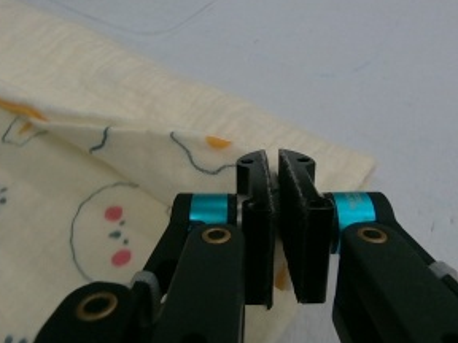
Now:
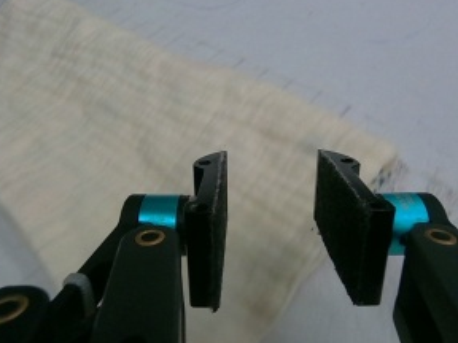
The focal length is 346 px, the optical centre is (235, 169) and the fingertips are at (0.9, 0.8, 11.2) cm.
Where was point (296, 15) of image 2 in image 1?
[244, 42]
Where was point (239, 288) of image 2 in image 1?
out of view
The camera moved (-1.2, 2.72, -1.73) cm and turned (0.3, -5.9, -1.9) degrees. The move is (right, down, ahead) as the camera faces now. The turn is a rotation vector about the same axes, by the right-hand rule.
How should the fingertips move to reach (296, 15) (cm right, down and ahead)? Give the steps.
Same point in image 1: (244, 42)
Lens distortion: small
Corrected for the turn = (244, 42) rotated by (-0.3, 5.9, 1.9) degrees = (284, 44)
Shift in y = 44 − 15 = 29 px
Pixels from centre = 44 − 169 = -125 px
Depth = (focal length × move down − pixels from centre × move ahead) ÷ shift = (346 × 2.72 − (-125) × (-1.73)) ÷ 29 = (941.12 − 216.25) ÷ 29 = 724.87 ÷ 29 = 25.0 cm
Right of the camera = (x − centre x) × depth ÷ focal length = (296 − 235) × 25.0 ÷ 346 = 4.4 cm
Down from the camera = (y − centre y) × depth ÷ focal length = (15 − 169) × 25.0 ÷ 346 = -11.1 cm
Offset = (right, down, depth) − fingertips = (4.4, -11.1, 25.0) − (0.9, 0.8, 11.2) = (3.5, -11.9, 13.8) cm
Would the fingertips close on that exact spot? no
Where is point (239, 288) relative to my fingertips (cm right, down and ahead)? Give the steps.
Same point in image 1: out of view, so can't triangulate
Depth by eye ≈ 13.6 cm
Right of the camera = (x − centre x) × depth ÷ focal length = (239 − 235) × 13.6 ÷ 346 = 0.2 cm
Down from the camera = (y − centre y) × depth ÷ focal length = (288 − 169) × 13.6 ÷ 346 = 4.7 cm
Offset = (right, down, depth) − fingertips = (0.2, 4.7, 13.6) − (0.9, 0.8, 11.2) = (-0.7, 3.9, 2.4) cm
Would the fingertips close on that exact spot? no
